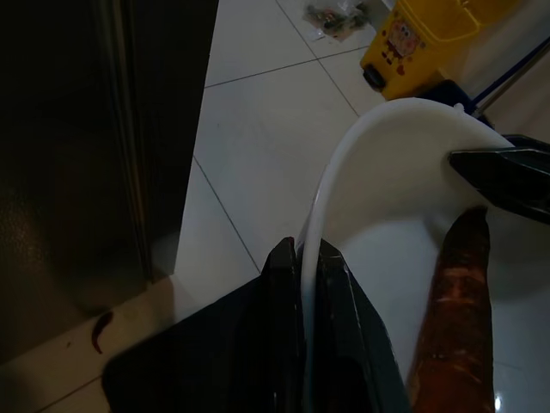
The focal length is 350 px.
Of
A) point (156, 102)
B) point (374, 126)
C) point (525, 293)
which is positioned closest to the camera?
point (374, 126)

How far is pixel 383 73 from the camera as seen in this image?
1.077 metres

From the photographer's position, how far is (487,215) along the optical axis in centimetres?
15.9

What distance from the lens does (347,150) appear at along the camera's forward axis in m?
0.096

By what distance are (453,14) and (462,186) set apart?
110.5cm

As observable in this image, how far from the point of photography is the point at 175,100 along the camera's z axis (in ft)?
0.830

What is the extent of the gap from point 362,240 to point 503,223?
2.76 inches

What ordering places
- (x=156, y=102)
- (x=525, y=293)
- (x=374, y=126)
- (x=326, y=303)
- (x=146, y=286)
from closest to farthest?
(x=326, y=303) → (x=374, y=126) → (x=525, y=293) → (x=156, y=102) → (x=146, y=286)

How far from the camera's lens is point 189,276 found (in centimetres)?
74.5

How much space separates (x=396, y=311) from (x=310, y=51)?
109.4 centimetres

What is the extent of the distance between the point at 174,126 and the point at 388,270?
0.687 feet

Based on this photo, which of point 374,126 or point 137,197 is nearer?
point 374,126

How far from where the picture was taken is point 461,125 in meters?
0.136

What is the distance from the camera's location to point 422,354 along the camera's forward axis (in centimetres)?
12.5

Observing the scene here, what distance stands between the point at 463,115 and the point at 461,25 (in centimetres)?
109.7

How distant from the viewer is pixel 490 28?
95.5cm

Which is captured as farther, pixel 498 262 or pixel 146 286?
pixel 146 286

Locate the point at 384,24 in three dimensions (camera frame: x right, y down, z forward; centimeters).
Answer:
(32.2, -53.9, 100.6)

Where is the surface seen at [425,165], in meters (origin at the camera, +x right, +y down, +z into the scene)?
(0.063, -0.017, 0.143)

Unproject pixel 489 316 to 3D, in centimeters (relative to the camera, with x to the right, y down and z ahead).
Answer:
(8.1, 4.1, 12.9)

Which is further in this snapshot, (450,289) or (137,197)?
(137,197)

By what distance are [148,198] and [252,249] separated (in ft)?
1.537

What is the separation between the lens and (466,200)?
6.18 inches
